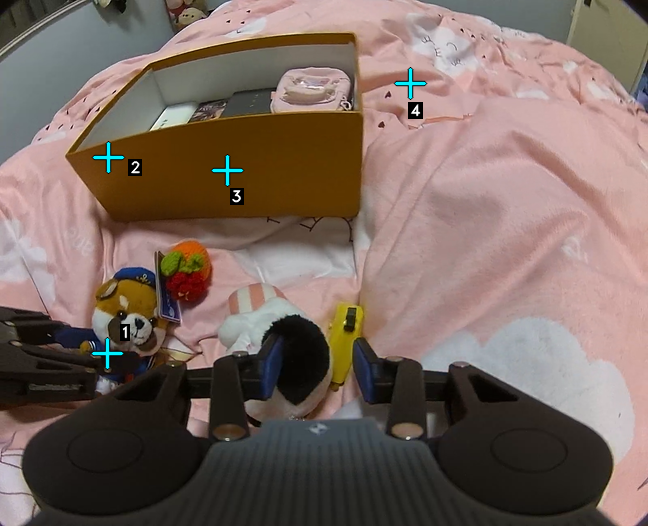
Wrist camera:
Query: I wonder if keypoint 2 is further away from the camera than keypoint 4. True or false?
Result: false
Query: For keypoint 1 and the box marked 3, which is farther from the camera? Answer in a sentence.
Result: Of keypoint 1 and the box marked 3, the more remote from the camera is the box marked 3.
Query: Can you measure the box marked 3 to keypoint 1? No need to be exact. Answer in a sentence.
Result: The straight-line distance between the box marked 3 and keypoint 1 is 7 inches.
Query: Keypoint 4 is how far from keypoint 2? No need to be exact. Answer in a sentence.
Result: The direct distance between keypoint 2 and keypoint 4 works out to 16 inches.
